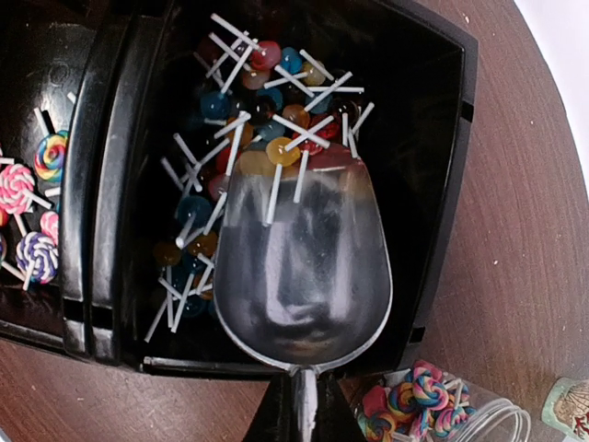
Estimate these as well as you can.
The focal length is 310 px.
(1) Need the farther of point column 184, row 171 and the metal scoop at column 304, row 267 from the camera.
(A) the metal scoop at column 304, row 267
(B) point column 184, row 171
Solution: B
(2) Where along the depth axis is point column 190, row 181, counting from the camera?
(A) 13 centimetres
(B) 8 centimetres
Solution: A
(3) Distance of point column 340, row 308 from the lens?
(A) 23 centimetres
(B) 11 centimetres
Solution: B
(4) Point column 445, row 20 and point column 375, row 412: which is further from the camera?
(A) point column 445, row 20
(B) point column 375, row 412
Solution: B
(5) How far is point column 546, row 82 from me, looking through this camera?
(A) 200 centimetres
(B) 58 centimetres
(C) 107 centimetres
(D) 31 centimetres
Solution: D
